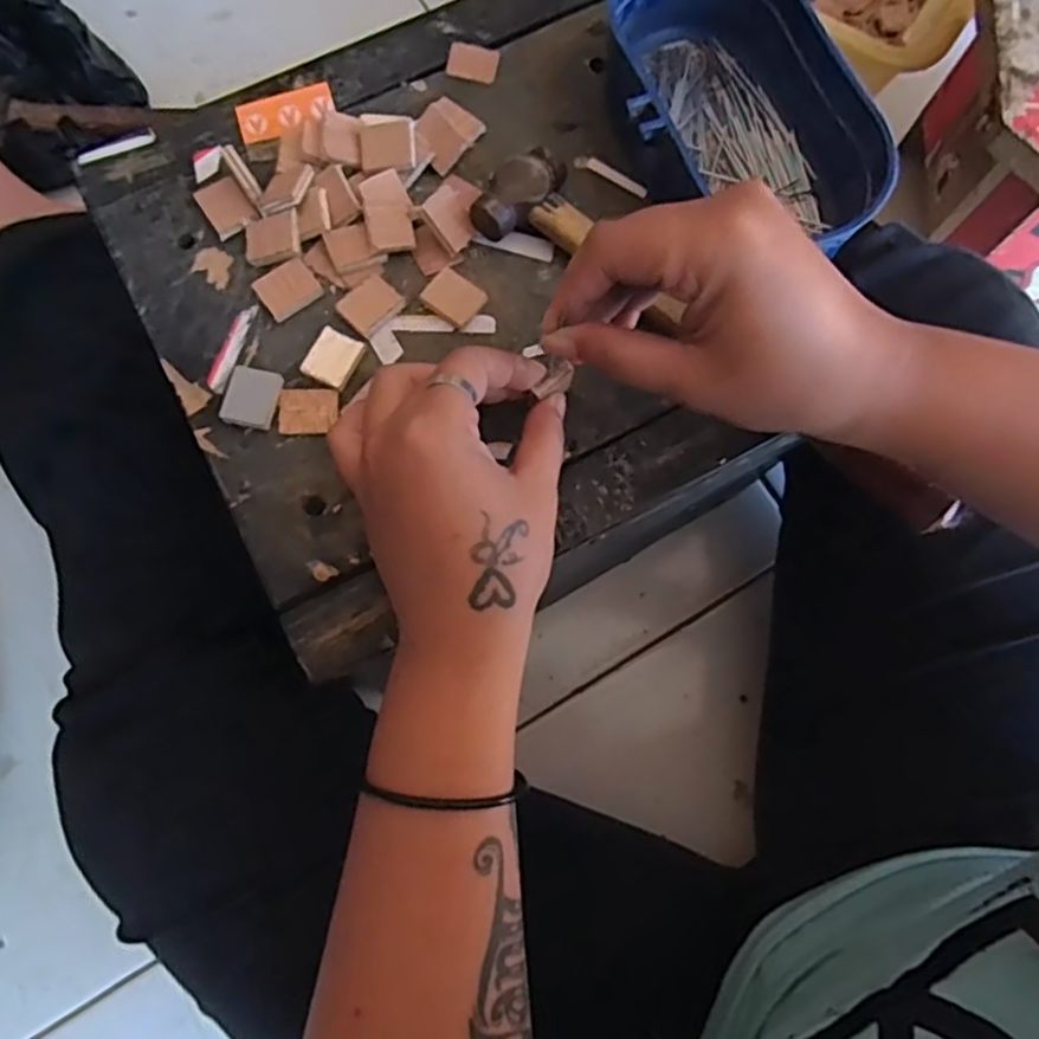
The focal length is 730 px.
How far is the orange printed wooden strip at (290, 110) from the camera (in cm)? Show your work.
Opposite edges: (238, 127), (333, 101)
Actual size ≈ 4.7 cm
Size in the image = sqrt((333 - 238)^2 + (127 - 101)^2) = 98 px
Distance = focal length * actual size / size in the image = 730 * 4.7 / 98 = 35.0 cm
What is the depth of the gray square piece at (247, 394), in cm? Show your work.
Opposite edges: (258, 369), (243, 427)
Actual size ≈ 2.6 cm
Size in the image = sqrt((258 - 243)^2 + (427 - 369)^2) = 60 px
Distance = focal length * actual size / size in the image = 730 * 2.6 / 60 = 31.6 cm
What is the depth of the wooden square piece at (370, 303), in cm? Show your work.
Opposite edges: (350, 326), (391, 285)
Actual size ≈ 2.6 cm
Size in the image = sqrt((391 - 350)^2 + (326 - 285)^2) = 58 px
Distance = focal length * actual size / size in the image = 730 * 2.6 / 58 = 32.7 cm
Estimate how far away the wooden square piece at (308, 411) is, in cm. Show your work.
Opposite edges: (278, 411), (339, 411)
Actual size ≈ 2.6 cm
Size in the image = 339 - 278 = 61 px
Distance = focal length * actual size / size in the image = 730 * 2.6 / 61 = 31.1 cm
